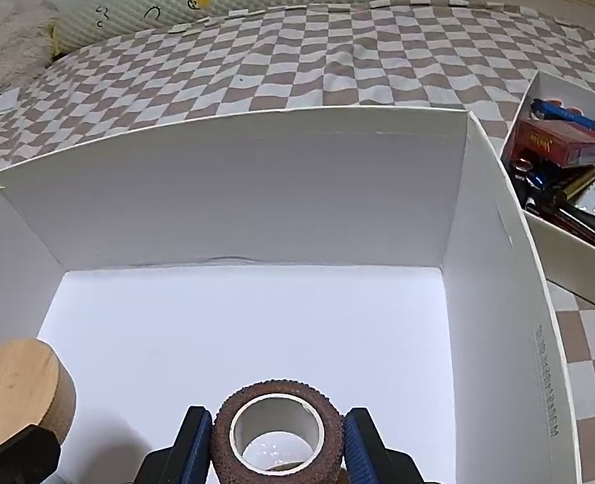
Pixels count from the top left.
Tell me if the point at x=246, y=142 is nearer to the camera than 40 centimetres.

yes

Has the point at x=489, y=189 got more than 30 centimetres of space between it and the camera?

no

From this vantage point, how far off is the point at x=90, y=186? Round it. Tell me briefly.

It's 22 centimetres away.

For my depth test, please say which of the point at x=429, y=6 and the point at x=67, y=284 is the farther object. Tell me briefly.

I'd go with the point at x=429, y=6.

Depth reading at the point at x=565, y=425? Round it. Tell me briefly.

Maybe 7 centimetres.

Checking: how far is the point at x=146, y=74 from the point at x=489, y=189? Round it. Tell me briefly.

approx 59 centimetres

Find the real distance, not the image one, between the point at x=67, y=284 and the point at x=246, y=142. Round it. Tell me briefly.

About 20 centimetres apart.

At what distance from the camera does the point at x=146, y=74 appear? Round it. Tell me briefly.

I'd estimate 58 centimetres.

